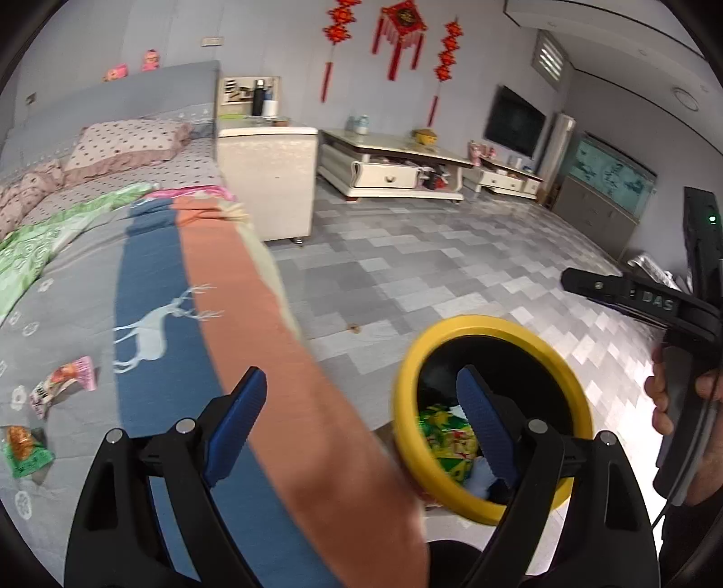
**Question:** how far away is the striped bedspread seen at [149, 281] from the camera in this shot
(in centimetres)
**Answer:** 32.8 cm

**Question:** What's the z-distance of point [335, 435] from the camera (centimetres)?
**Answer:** 24.0 cm

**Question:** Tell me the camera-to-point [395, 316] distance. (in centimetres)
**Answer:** 113.0 cm

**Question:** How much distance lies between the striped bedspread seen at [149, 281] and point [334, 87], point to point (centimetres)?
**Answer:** 232.9 cm

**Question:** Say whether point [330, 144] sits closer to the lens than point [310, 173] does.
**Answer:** No

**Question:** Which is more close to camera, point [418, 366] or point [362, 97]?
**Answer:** Point [418, 366]

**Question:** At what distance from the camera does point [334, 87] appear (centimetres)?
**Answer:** 188.1 cm

